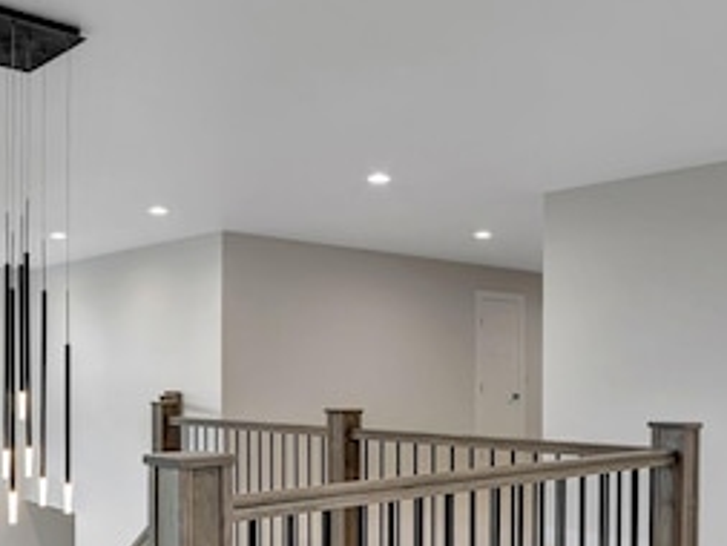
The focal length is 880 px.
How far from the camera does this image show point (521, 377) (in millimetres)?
9338

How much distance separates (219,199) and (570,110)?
2.60 meters

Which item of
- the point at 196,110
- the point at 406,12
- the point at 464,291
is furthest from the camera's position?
the point at 464,291

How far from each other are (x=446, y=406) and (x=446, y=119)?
4.73 meters

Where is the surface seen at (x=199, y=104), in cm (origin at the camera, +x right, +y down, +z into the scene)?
(-74, -72, 405)

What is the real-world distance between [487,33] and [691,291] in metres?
2.63

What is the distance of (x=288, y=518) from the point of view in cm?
196

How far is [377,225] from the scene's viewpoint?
22.7 ft

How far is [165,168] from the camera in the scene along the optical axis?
5.15 meters

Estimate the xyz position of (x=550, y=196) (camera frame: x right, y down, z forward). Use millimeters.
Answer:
(1205, -460, 5945)

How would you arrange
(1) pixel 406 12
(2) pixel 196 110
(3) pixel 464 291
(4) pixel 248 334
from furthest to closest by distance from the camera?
(3) pixel 464 291 → (4) pixel 248 334 → (2) pixel 196 110 → (1) pixel 406 12

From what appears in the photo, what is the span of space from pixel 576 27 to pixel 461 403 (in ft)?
19.3

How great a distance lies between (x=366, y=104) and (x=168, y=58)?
38.0 inches

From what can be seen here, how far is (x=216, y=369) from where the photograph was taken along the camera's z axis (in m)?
6.93

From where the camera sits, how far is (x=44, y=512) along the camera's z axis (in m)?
9.88

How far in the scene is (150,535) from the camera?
1.74 m

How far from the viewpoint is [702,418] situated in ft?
16.8

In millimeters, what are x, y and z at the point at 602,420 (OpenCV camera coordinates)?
(1483, 945, 5503)

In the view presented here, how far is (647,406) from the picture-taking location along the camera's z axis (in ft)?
17.5

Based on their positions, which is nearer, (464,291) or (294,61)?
(294,61)

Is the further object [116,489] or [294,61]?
[116,489]

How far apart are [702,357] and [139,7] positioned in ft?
12.1
